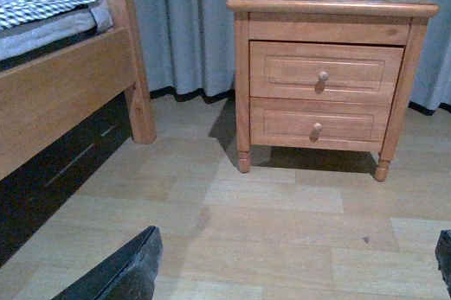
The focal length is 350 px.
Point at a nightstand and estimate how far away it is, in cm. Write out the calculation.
Pixel: (328, 58)
Endpoints: (235, 75), (410, 87)
Span in pixels = sqrt((410 - 235)**2 + (87 - 75)**2) = 175 px
Physical span ~ 43.6 cm
Distance from the camera = focal length * physical span / span in pixels = 350 * 43.6 / 175 = 87.2 cm
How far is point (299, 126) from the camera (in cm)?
94.0
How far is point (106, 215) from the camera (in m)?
0.90
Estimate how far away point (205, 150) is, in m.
1.20
